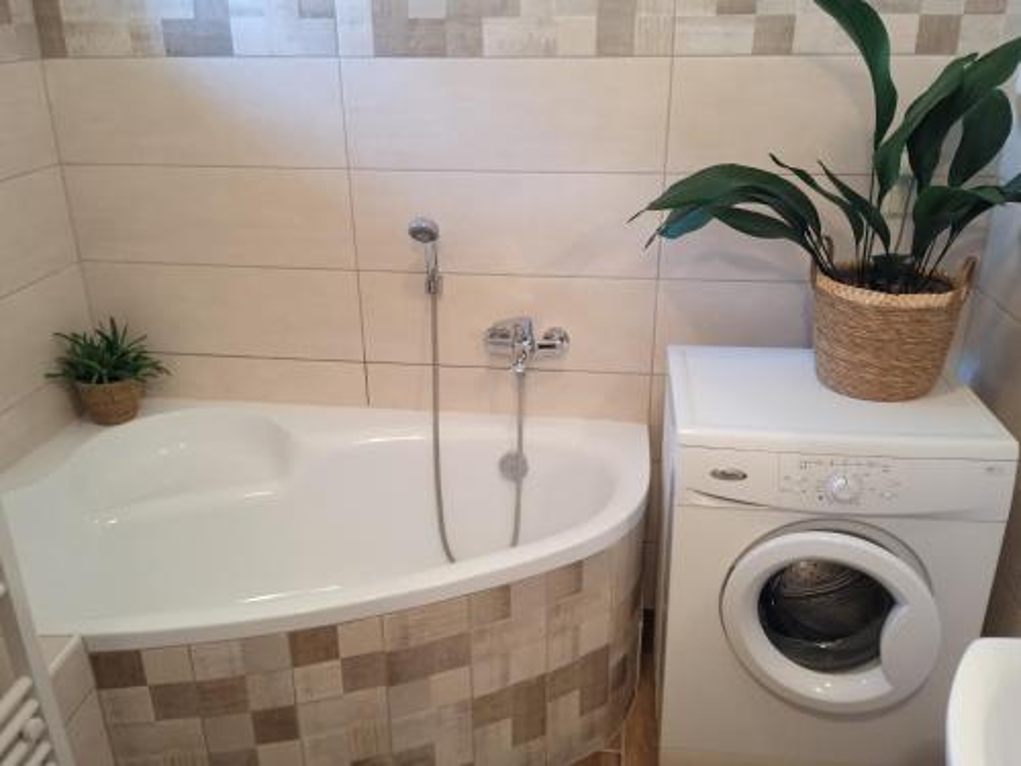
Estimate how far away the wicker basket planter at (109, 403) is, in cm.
210.2
